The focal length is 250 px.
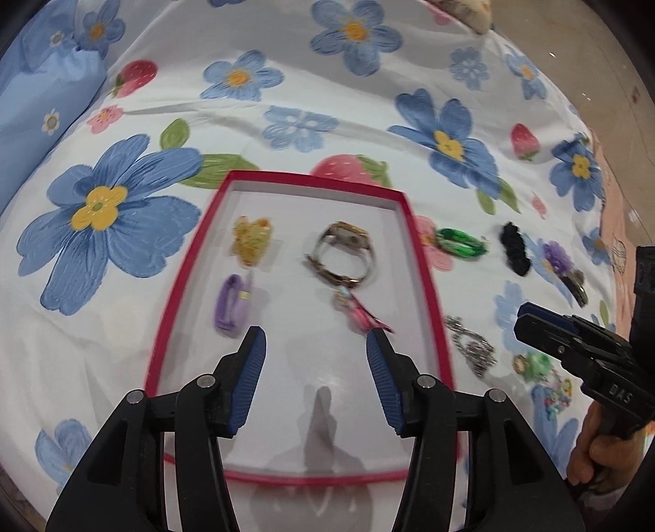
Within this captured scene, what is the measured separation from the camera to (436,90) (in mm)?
388

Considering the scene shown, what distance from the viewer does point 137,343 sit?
158 mm

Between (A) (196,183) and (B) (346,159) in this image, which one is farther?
(B) (346,159)

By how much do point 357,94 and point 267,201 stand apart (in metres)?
0.308

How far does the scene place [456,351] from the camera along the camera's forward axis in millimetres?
204

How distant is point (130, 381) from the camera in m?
0.140

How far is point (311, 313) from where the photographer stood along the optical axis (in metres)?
0.207

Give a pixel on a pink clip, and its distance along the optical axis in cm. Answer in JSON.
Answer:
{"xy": [361, 310], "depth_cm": 19.9}

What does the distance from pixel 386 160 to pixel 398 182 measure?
0.048 metres

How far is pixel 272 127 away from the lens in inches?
13.04

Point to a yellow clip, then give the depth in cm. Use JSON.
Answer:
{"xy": [250, 240], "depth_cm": 21.8}

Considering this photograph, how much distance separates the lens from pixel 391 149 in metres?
0.363

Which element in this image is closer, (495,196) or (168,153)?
(168,153)

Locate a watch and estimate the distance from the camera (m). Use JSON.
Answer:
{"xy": [343, 255], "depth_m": 0.249}

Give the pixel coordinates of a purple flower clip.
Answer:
(561, 262)

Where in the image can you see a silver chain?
(471, 345)

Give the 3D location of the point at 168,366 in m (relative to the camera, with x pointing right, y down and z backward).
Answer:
(-0.106, 0.070, -0.150)

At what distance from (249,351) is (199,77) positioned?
489mm

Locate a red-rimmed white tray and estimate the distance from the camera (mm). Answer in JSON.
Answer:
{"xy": [421, 264], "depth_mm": 231}

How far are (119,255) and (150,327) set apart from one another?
8.8cm

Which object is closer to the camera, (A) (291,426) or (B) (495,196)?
(A) (291,426)

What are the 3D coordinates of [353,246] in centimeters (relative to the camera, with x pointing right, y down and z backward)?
(3.9, -2.4, -25.8)

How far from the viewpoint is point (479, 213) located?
333 mm
